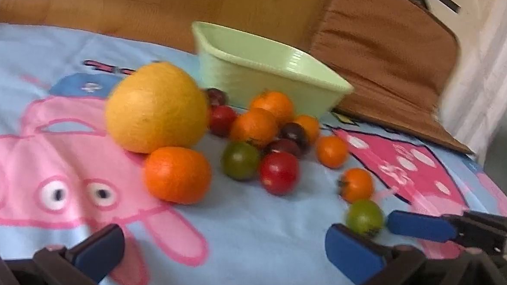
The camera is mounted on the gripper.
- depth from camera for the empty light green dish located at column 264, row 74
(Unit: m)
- Roughly 0.295 m.
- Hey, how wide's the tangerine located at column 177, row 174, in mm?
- Roughly 39 mm.
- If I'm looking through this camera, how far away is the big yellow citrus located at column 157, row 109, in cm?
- Roughly 17.8 cm.
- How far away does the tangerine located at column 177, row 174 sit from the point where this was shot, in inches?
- Roughly 6.6 in.
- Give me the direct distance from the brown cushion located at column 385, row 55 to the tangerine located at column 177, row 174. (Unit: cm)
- Roughly 52.9 cm.
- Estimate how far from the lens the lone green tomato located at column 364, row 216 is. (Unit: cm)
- Roughly 19.9 cm.
